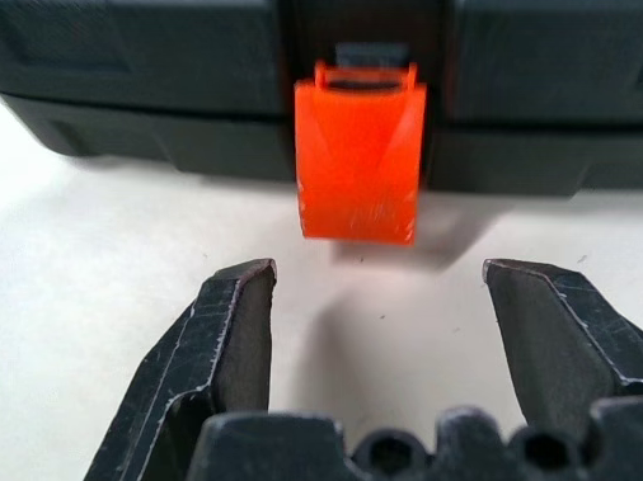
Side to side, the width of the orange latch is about 1.0 inches.
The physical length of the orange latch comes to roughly 1.4 inches.
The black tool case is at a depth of 3.7 inches.
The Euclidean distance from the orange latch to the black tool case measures 1.0 inches.
